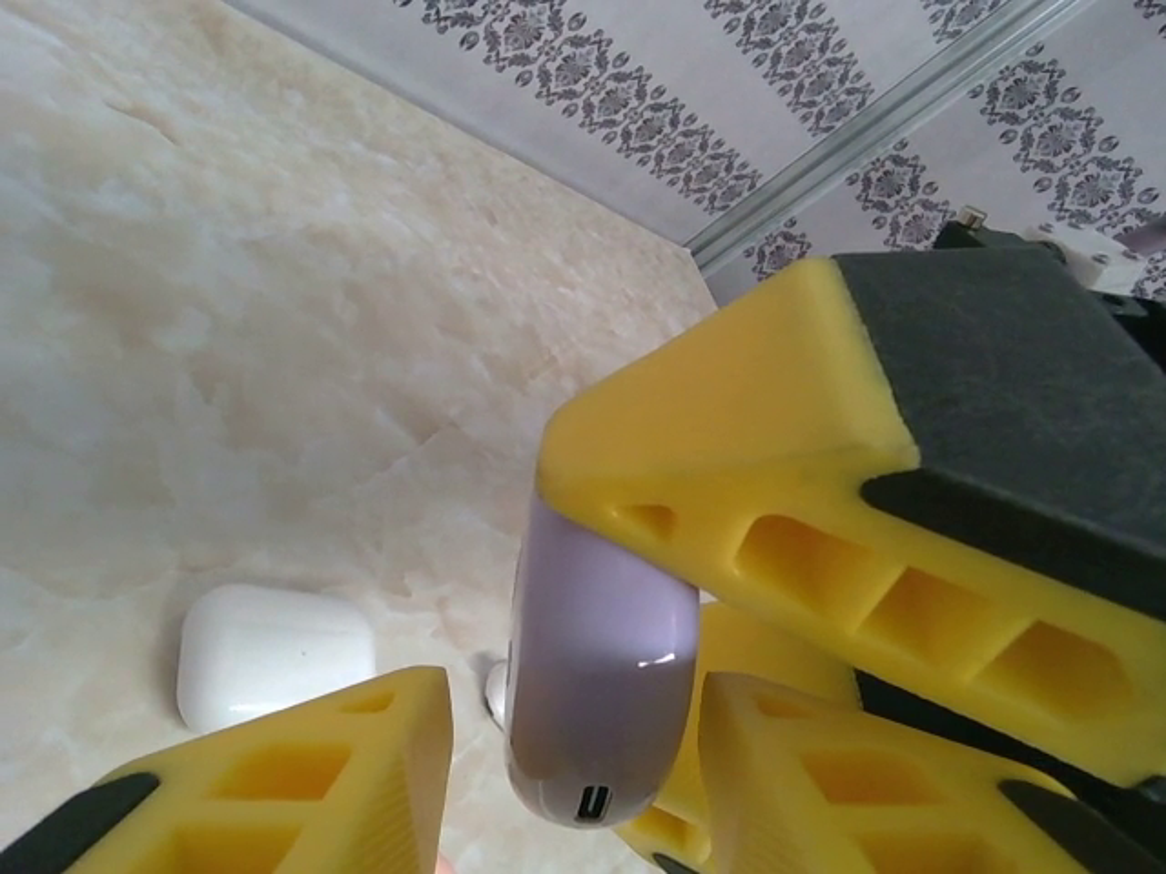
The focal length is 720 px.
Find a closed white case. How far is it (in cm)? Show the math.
Location: (274, 650)
Endpoints: (177, 672), (362, 610)
Apparent size = √((362 − 177)² + (672 − 610)²) = 195 px
Real size ≈ 5.7 cm
Depth = focal length × real size / apparent size = 720 × 5.7 / 195 = 21.0 cm
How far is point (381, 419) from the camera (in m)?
0.32
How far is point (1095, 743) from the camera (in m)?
0.06
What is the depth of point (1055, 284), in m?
0.08
